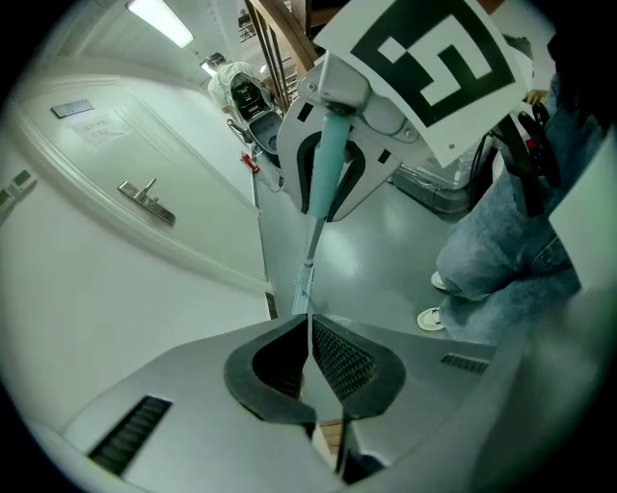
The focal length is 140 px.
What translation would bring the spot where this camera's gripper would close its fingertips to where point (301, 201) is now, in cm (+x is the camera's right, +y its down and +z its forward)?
(-1.8, -10.0, 4.3)

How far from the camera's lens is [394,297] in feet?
2.79

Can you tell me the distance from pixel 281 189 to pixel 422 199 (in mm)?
1758

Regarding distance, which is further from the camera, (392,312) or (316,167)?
(392,312)

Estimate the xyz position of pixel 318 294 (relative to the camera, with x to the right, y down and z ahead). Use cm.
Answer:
(6.5, 38.6, 109.3)

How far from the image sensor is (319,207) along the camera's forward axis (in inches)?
5.65

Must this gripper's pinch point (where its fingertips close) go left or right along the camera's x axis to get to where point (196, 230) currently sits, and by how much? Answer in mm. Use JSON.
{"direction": "left", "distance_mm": 793}

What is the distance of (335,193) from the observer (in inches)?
5.64

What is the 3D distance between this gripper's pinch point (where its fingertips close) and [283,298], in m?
1.21

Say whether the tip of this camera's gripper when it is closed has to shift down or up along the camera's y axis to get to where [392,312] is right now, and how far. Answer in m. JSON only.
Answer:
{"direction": "down", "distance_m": 0.384}

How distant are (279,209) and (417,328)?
1836mm

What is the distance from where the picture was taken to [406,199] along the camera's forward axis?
1113 millimetres

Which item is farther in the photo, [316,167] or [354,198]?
[354,198]

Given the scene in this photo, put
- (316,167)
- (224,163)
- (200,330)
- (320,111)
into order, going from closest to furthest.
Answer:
(320,111)
(316,167)
(200,330)
(224,163)

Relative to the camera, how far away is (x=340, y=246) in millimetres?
1199

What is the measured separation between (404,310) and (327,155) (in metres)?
1.02

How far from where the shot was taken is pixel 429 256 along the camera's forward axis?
2.795 ft

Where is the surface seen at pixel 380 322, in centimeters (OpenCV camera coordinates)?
(44.9, 50.0, 81.9)

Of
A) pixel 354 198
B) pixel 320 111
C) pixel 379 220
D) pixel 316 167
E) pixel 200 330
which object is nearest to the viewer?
pixel 320 111

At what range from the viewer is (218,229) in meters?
1.08

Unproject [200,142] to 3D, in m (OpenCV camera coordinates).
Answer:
(-1.396, -1.303, 1.358)

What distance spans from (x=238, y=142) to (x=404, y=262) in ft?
13.02

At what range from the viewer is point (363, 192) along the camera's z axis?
0.427 feet

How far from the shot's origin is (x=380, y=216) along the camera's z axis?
45.61 inches

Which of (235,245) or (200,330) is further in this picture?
(235,245)

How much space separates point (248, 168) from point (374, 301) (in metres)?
3.09

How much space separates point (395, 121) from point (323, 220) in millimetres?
112
